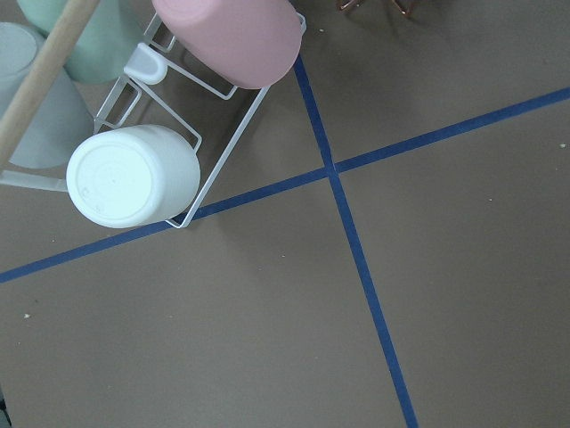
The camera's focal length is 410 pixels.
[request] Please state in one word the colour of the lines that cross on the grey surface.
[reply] Blue
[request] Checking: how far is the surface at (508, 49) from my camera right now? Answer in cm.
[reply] 36.7
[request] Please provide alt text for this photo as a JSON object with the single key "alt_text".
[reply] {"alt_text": "Pastel-coloured cups on a white wire rack, resting on a grey surface marked with crossing lines."}
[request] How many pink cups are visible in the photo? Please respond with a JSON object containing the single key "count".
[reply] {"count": 1}
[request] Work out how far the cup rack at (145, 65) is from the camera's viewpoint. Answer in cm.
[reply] 24.7
